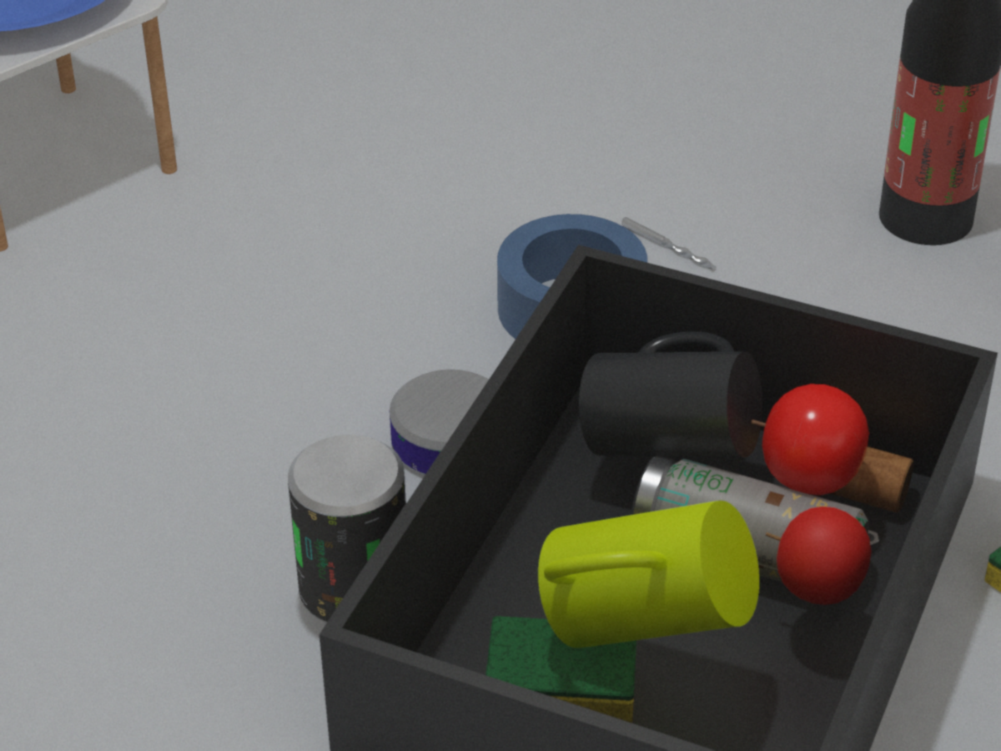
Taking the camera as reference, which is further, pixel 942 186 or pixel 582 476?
pixel 942 186

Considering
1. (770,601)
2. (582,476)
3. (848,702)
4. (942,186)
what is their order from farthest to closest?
(942,186) > (582,476) > (770,601) > (848,702)

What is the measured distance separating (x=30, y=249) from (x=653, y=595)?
68.7cm

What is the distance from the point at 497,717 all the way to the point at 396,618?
0.135 m

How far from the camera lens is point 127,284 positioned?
1.670 m

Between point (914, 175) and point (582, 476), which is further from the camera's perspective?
point (914, 175)

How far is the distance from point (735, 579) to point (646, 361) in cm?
21.3

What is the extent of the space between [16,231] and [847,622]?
0.753 m

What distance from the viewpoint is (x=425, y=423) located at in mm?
1494

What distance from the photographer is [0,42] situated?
1.629 metres

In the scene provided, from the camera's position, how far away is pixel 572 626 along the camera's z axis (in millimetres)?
1292

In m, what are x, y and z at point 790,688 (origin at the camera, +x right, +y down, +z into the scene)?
(0.183, 0.198, 1.352)

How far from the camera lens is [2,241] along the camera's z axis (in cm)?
169.8

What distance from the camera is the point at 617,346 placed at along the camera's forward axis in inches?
60.63

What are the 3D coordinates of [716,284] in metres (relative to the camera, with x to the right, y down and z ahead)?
(0.149, -0.063, 1.474)

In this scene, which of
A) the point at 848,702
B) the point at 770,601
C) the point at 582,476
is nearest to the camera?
the point at 848,702

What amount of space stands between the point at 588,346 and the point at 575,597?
0.311 metres

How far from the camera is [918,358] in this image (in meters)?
1.434

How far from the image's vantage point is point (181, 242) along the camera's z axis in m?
1.711

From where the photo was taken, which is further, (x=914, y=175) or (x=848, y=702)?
(x=914, y=175)

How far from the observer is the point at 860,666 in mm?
1212

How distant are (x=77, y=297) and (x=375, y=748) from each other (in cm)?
53.7

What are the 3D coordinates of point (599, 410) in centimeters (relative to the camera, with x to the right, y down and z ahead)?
(6.6, 2.3, 143.3)
